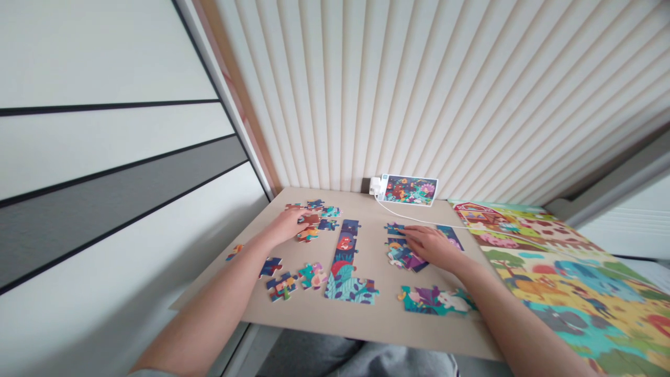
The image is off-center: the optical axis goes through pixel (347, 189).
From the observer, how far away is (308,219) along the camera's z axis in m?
0.445

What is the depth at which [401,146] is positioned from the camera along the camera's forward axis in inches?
44.10

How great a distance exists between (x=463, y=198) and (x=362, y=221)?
37.3 cm

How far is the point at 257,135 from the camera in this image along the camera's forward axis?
1.547 ft

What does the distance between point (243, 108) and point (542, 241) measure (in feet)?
2.938

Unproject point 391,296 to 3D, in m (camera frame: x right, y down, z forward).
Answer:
(0.079, 0.256, 0.292)

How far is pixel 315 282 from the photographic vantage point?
308 millimetres

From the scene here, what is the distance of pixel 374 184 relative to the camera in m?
0.490

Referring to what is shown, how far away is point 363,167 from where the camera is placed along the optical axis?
1232mm

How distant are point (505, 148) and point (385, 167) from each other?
82.3 centimetres

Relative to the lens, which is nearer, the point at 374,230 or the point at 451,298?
the point at 451,298

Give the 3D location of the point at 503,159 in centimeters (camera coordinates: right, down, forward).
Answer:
(42.7, -11.0, 44.4)

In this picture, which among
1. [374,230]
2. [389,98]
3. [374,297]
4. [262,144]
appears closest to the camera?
[374,297]

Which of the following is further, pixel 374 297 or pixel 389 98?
pixel 389 98

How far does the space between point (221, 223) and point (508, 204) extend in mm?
894

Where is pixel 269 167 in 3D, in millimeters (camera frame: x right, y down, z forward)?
(-271, -98, 561)

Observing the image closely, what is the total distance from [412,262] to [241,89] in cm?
64.9

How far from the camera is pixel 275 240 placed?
31.7cm

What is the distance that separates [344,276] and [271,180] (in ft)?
1.569

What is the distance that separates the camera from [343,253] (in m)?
0.364

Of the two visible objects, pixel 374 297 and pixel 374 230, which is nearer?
pixel 374 297

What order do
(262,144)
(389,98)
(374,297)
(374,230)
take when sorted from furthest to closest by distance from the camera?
(389,98) → (262,144) → (374,230) → (374,297)

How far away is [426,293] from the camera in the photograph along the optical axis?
0.298m
